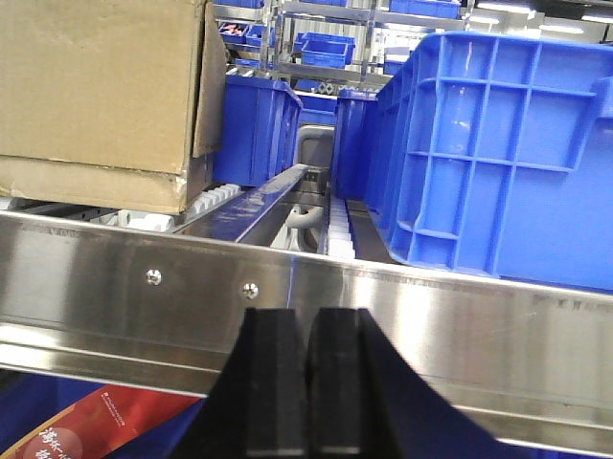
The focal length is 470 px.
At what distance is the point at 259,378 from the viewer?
0.09 meters

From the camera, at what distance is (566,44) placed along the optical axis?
0.30 meters

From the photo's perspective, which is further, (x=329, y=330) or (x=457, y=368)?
(x=457, y=368)

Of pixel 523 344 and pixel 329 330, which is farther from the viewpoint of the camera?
pixel 523 344

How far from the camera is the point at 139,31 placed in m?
0.42

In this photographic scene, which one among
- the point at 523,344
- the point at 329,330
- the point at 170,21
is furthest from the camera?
the point at 170,21

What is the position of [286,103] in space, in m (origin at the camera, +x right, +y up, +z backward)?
(-0.034, 0.199, -0.853)

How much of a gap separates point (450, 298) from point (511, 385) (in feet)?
0.22

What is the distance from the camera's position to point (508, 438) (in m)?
0.28

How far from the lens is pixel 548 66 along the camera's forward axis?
0.31 meters

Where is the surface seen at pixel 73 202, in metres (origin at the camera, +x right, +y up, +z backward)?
(-0.219, 0.011, -0.448)

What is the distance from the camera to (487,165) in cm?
32.5

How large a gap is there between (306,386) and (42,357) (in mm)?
261

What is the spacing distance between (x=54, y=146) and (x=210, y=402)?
0.42 meters

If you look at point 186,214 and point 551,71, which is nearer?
point 551,71

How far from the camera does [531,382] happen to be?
28.0cm

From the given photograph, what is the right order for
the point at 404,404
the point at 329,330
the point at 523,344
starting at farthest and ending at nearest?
1. the point at 523,344
2. the point at 329,330
3. the point at 404,404

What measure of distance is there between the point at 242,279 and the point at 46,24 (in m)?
0.31

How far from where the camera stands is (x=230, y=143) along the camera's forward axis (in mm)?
749

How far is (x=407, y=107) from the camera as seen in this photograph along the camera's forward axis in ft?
1.39

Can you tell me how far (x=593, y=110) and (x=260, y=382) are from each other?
1.029ft

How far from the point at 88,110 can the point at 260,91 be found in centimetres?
33.8

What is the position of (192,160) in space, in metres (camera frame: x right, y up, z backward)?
(-0.116, 0.055, -0.486)
